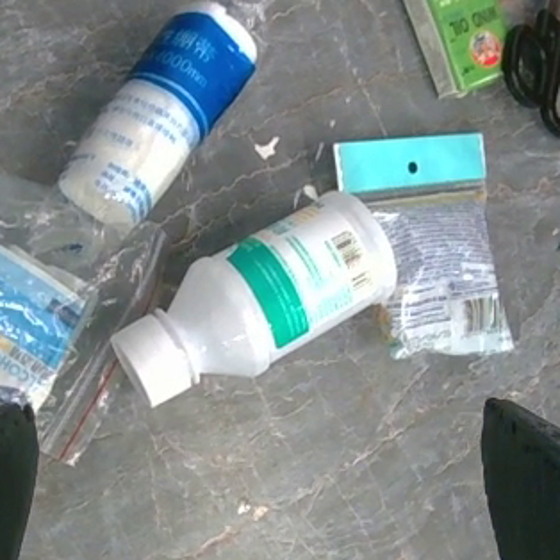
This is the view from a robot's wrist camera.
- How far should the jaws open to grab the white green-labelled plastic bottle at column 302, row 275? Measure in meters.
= 0.041
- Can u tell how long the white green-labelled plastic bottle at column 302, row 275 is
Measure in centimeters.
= 10.1
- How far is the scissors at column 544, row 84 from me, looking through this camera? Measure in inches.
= 13.1
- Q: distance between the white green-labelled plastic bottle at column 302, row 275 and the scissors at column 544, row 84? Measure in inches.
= 6.1
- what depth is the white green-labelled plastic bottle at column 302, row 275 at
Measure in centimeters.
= 26.2
